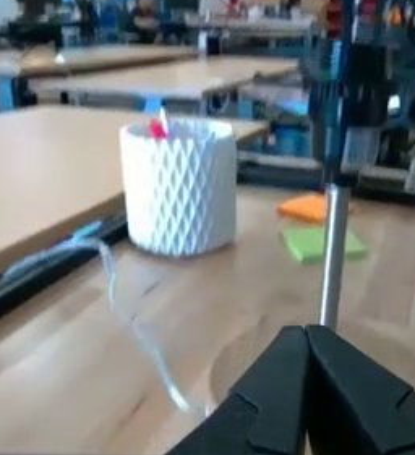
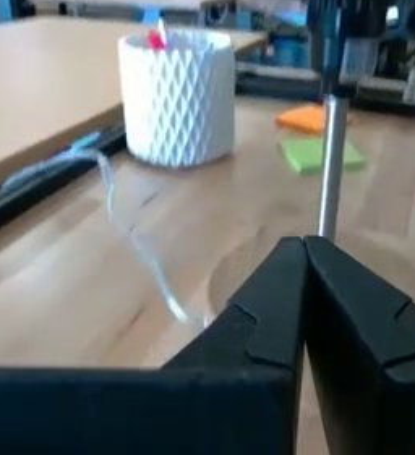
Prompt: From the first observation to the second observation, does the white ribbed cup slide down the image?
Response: No.

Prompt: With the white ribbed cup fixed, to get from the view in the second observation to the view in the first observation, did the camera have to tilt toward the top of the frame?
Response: Yes.

